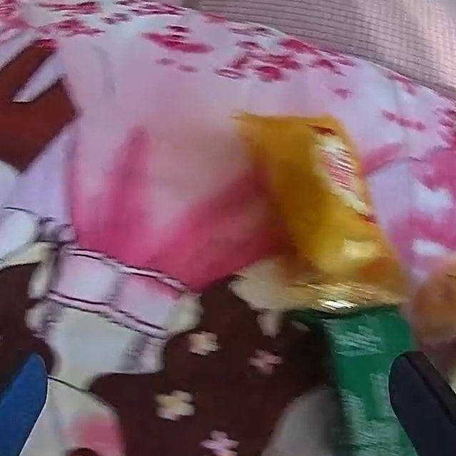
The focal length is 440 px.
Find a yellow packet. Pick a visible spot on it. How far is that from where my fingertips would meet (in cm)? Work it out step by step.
Where the fingertips would meet: at (214, 348), depth ≈ 13.1 cm
Yellow packet: at (345, 265), depth ≈ 19.0 cm
Ahead = object depth - fingertip depth = 19.0 - 13.1 = 5.9 cm
Right of the fingertips ≈ 5.9 cm
Down from the fingertips ≈ -2.1 cm
Straight-line distance = √(ahead² + right² + down²) = √(5.9² + 5.9² + (-2.1)²) = 8.6 cm
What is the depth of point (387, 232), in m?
0.225
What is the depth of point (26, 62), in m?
0.262
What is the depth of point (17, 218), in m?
0.205
